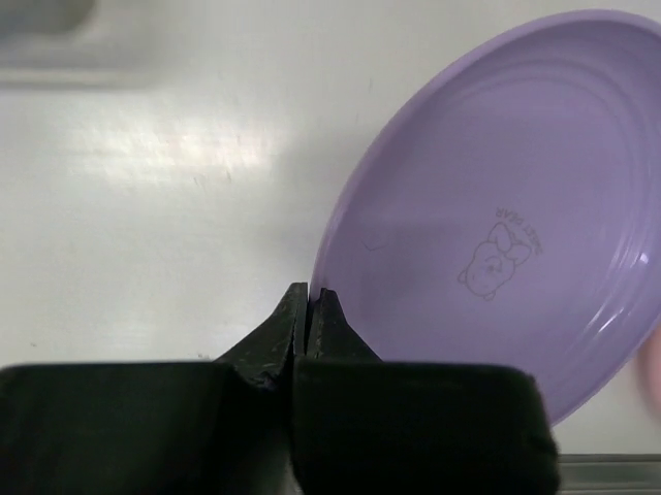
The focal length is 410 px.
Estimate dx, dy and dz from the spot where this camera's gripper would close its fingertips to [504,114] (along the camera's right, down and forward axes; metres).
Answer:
(0.072, -0.068, 0.002)

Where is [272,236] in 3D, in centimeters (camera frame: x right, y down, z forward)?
(-4.0, -1.0, 28.0)

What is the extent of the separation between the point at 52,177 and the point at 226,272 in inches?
5.01

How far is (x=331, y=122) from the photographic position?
0.268 meters

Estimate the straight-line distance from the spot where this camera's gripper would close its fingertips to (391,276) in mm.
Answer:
35

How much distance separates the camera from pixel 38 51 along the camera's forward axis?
0.803ft

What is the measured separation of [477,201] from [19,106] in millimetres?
277

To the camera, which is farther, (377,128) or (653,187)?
(377,128)

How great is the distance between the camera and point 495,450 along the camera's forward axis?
0.030m

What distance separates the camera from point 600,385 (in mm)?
205

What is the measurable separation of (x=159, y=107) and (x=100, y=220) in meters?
0.084

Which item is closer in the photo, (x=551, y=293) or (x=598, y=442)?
(x=551, y=293)

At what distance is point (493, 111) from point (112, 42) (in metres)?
0.231

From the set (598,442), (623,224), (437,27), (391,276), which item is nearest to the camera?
(391,276)

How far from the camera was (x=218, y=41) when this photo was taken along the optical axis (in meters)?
0.252

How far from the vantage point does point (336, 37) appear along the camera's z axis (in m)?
0.257

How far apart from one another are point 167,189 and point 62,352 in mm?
141

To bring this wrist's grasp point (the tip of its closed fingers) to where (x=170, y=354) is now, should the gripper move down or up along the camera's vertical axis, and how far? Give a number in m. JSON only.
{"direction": "down", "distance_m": 0.058}

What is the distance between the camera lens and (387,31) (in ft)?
0.848

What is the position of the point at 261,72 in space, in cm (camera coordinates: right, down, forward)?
(-4.4, -11.4, 25.8)

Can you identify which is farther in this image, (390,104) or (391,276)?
(390,104)

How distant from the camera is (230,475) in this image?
4.5cm

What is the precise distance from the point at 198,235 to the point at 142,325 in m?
0.077

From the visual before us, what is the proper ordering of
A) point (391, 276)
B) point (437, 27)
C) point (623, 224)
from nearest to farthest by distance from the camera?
point (391, 276), point (623, 224), point (437, 27)

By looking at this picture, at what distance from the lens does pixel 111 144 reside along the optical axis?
0.851 ft

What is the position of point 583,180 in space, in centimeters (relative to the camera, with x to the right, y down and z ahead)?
(10.8, -3.0, 17.3)

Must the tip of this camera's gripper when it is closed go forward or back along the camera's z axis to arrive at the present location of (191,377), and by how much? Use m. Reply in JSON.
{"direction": "back", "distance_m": 0.116}
